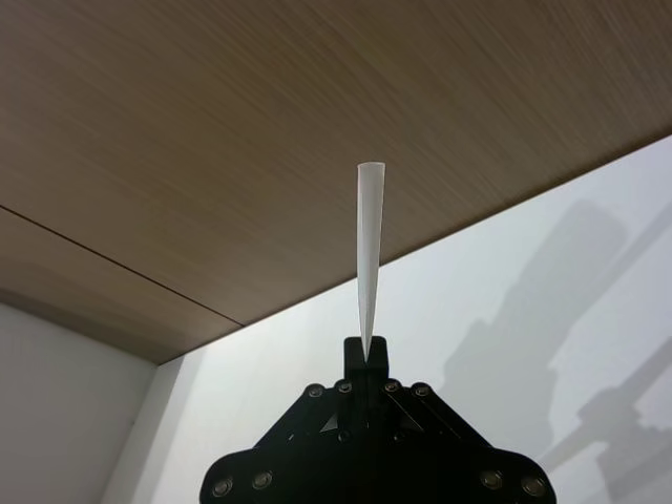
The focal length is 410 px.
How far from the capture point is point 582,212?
11.82 inches

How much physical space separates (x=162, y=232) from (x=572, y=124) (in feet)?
1.37

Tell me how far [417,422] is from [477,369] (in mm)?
186

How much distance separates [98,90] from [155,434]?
594 millimetres

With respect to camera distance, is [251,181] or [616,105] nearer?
[616,105]

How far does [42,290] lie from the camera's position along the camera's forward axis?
0.66m

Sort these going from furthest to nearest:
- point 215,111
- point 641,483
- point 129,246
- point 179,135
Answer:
point 129,246
point 179,135
point 215,111
point 641,483

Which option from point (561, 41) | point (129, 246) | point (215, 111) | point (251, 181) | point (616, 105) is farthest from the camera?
point (129, 246)

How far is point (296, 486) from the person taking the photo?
105mm

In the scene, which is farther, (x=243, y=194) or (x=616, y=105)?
(x=243, y=194)

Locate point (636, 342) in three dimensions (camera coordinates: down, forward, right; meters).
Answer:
(0.052, 0.233, 0.171)

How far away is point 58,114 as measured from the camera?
0.35m

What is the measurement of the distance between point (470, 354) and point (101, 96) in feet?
1.17

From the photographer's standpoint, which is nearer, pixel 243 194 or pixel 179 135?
pixel 179 135

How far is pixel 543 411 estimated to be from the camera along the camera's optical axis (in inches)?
9.95

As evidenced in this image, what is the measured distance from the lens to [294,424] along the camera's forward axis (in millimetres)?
137

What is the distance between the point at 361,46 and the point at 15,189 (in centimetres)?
42.1

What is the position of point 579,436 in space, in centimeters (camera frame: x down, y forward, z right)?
(10.4, 23.1, 13.7)

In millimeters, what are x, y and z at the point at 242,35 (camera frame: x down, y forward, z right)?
(-145, 273, -64)

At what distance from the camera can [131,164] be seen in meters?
0.39

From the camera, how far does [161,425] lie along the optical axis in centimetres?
70.6

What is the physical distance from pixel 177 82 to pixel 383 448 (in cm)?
29.9

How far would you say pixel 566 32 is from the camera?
9.49 inches
